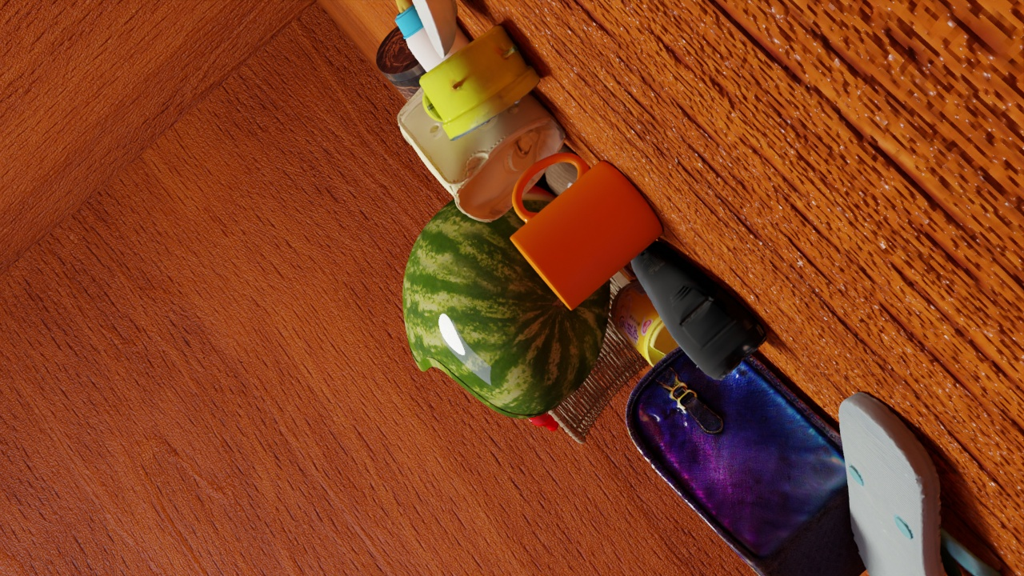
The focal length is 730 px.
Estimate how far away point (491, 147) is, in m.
0.607
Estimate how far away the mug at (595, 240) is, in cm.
59.4
